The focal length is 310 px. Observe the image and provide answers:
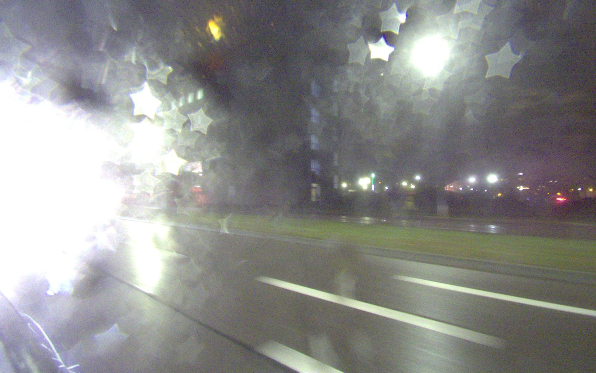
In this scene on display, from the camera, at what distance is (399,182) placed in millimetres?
60200

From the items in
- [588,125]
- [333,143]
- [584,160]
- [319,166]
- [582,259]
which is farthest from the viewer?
[333,143]

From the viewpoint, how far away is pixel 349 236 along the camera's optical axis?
346 inches

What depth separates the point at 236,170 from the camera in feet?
151

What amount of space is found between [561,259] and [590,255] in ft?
2.55

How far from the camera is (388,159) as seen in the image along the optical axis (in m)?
23.1

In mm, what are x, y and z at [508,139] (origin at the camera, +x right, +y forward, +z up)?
(13037, 18740, 2694)

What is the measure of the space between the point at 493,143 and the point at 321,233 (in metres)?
16.4

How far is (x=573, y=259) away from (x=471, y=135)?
54.3 ft

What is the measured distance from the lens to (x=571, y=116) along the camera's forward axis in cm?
1806

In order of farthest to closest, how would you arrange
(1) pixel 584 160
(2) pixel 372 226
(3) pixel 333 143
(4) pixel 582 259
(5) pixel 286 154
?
(3) pixel 333 143, (5) pixel 286 154, (1) pixel 584 160, (2) pixel 372 226, (4) pixel 582 259

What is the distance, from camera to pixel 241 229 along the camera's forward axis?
10500mm

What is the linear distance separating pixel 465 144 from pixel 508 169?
119 inches

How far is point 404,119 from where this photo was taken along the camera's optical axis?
23.5m

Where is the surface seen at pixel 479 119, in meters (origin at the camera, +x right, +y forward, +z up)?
(11.91, 19.85, 4.12)

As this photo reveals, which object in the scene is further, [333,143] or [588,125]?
[333,143]

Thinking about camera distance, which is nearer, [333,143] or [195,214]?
[195,214]

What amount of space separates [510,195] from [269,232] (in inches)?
2234

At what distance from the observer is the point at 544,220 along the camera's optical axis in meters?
18.8

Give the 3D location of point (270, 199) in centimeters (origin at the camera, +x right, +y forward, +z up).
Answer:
(-307, 4189, -181)

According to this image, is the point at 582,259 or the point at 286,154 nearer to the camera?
the point at 582,259

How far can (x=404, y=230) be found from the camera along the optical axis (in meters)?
10.2

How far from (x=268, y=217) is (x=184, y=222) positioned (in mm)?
4136
